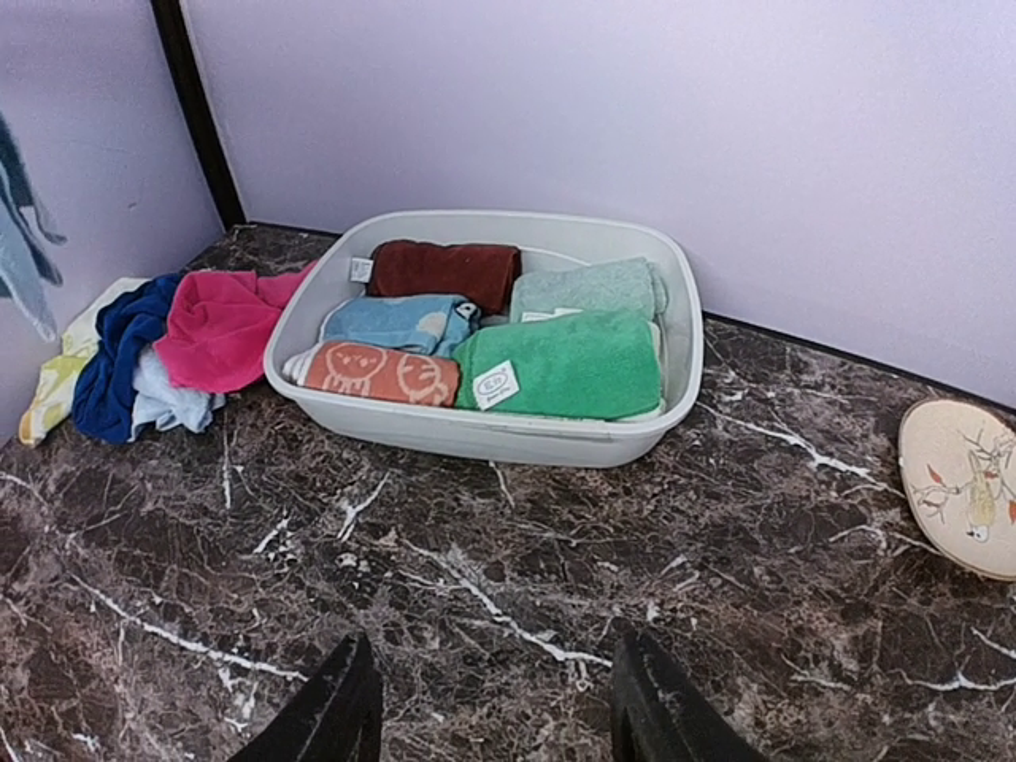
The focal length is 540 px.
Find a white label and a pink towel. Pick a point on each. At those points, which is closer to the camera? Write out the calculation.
White label: at (496, 384), depth ≈ 40.3 cm
Pink towel: at (224, 313), depth ≈ 48.4 cm
Depths: 40.3 < 48.4
Answer: white label
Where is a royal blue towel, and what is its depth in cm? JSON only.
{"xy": [129, 324], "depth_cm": 49.8}
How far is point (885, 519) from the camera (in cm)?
36.3
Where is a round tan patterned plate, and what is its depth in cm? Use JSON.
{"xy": [958, 451], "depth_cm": 38.4}
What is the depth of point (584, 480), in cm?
42.0
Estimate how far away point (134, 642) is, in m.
0.33
